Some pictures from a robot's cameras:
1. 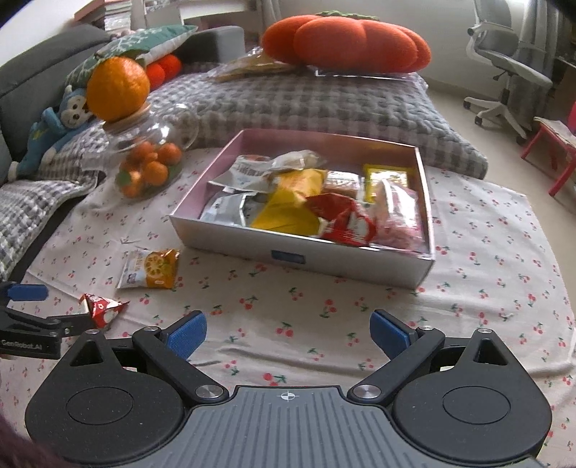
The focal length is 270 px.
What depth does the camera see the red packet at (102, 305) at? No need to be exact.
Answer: 8 in
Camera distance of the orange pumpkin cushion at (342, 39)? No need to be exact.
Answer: 14 in
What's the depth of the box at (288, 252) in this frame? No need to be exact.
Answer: 9 in
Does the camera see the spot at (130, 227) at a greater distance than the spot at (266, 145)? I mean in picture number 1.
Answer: nope
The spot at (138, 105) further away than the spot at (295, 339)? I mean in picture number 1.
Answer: yep
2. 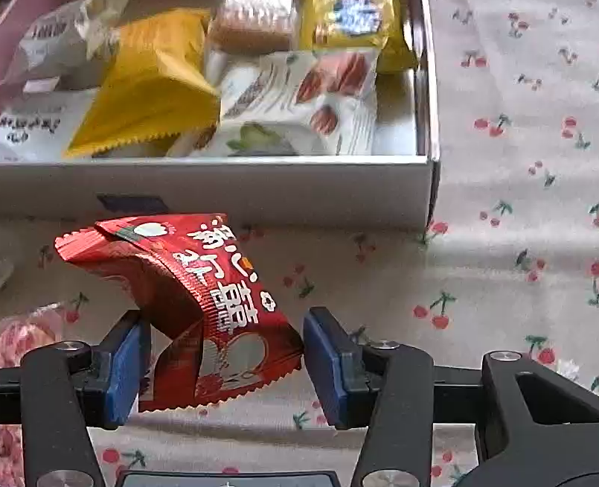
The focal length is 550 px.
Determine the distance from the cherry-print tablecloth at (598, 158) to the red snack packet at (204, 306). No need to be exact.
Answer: 8 in
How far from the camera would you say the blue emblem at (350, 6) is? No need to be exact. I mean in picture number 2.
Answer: 10 in
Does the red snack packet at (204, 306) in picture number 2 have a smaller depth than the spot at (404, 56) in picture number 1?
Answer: yep
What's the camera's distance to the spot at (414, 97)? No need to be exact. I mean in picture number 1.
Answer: 15 in
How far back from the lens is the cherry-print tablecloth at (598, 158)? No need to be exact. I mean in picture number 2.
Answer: 9 in
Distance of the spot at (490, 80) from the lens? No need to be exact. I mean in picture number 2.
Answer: 10 in
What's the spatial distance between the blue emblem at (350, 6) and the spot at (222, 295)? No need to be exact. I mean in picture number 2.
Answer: 8 in
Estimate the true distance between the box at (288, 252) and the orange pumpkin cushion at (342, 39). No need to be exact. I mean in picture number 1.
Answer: 15 in
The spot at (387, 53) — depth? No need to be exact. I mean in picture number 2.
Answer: 10 in
